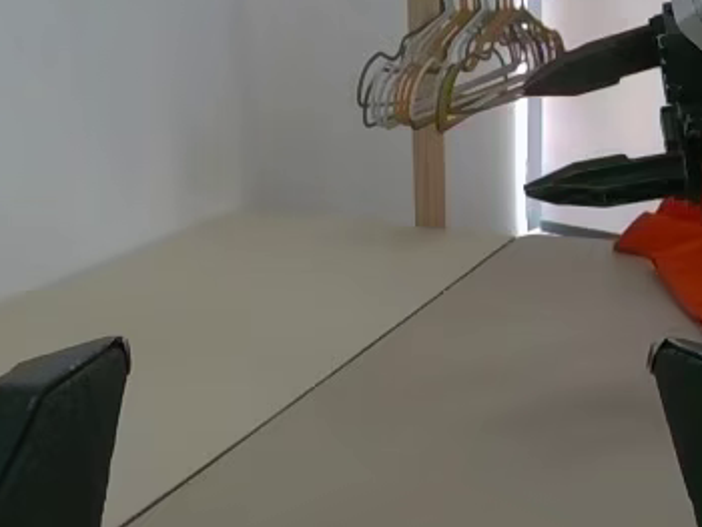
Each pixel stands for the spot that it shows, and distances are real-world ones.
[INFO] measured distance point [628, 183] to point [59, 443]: 0.365m
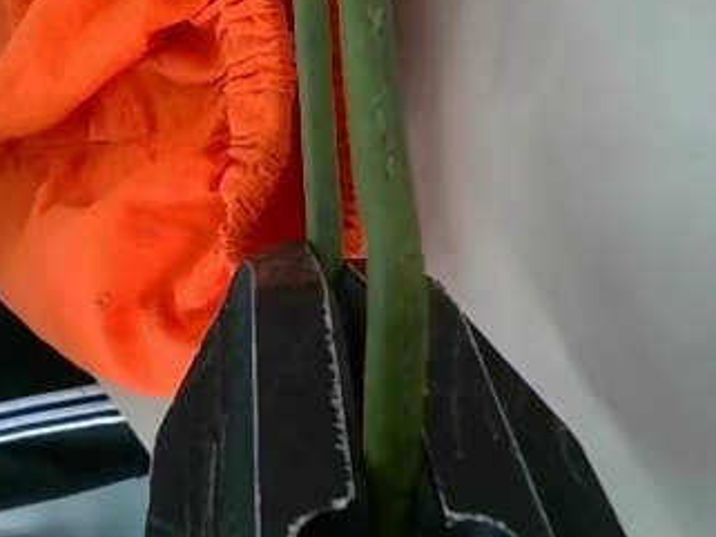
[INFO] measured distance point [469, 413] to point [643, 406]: 0.054m
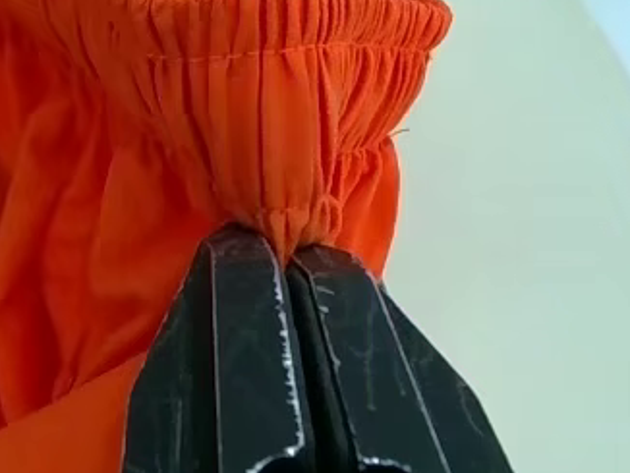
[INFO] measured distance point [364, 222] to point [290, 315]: 0.048m
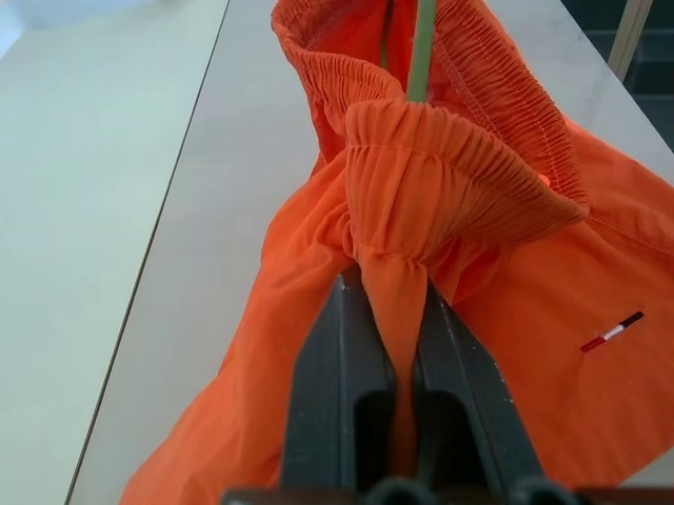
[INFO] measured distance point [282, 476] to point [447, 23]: 0.122m
